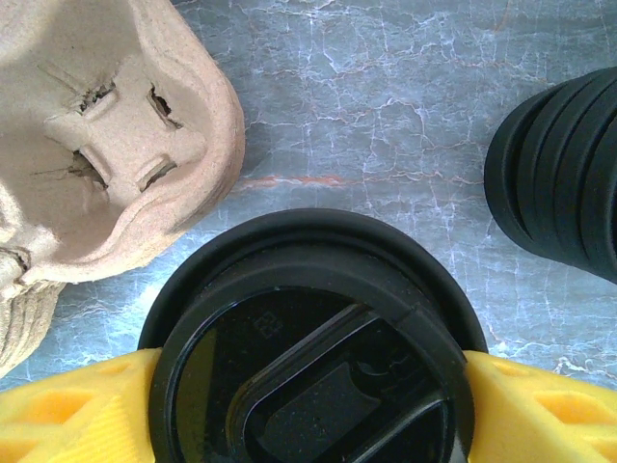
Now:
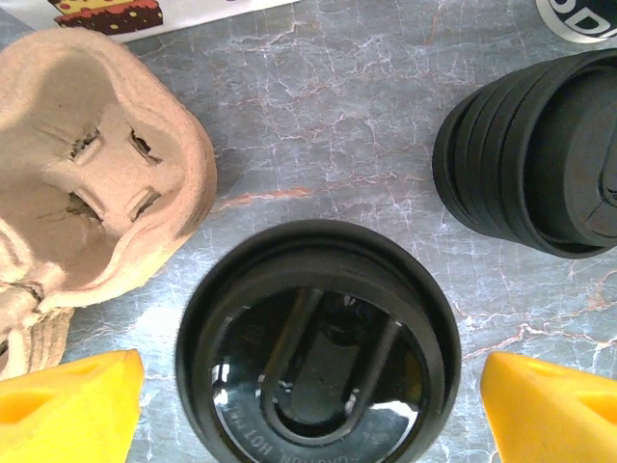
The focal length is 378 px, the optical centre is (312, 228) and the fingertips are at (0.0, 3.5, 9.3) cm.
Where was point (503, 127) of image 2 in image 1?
[594, 131]
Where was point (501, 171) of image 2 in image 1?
[585, 181]
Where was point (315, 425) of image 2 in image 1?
out of view
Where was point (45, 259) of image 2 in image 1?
[37, 223]
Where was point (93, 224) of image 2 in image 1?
[96, 189]
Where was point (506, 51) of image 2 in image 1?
[587, 47]
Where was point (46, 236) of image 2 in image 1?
[41, 197]
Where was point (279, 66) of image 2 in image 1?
[325, 35]
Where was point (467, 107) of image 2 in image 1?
[539, 105]
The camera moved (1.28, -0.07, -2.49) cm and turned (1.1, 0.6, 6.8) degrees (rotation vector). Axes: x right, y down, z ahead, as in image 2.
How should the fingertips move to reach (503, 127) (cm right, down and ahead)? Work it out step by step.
Same point in image 1: (594, 131)
Lens distortion: small
With the camera's turn undone = (594, 131) rotated by (-1.1, -0.6, -6.8) degrees = (574, 107)
Shift in x = 574 - 503 = 71 px
Pixels from centre = 574 - 312 = 262 px
Depth = (focal length · move right - pixels from centre · move ahead) / shift = (378 · 1.28 - 262 · (-2.49)) / 71 = (483.84 - (-652.38)) / 71 = 1136.22 / 71 = 16.0 cm
Right of the camera = (x - centre x) · depth / focal length = (503 - 312) · 16.0 / 378 = 8.1 cm
Down from the camera = (y - centre y) · depth / focal length = (127 - 228) · 16.0 / 378 = -4.3 cm
Offset = (right, down, depth) - fingertips = (8.1, -4.3, 16.0) - (0.0, 3.5, 9.3) = (8.1, -7.8, 6.7) cm
Between the fingers? no
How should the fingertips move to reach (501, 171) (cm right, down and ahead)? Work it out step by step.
Same point in image 1: (585, 181)
Lens distortion: small
With the camera's turn undone = (585, 181) rotated by (-1.1, -0.6, -6.8) degrees = (571, 157)
Shift in x = 571 - 501 = 70 px
Pixels from centre = 571 - 312 = 259 px
Depth = (focal length · move right - pixels from centre · move ahead) / shift = (378 · 1.28 - 259 · (-2.49)) / 70 = (483.84 - (-644.91)) / 70 = 1128.75 / 70 = 16.1 cm
Right of the camera = (x - centre x) · depth / focal length = (501 - 312) · 16.1 / 378 = 8.1 cm
Down from the camera = (y - centre y) · depth / focal length = (171 - 228) · 16.1 / 378 = -2.4 cm
Offset = (right, down, depth) - fingertips = (8.1, -2.4, 16.1) - (0.0, 3.5, 9.3) = (8.1, -5.9, 6.8) cm
Between the fingers? no
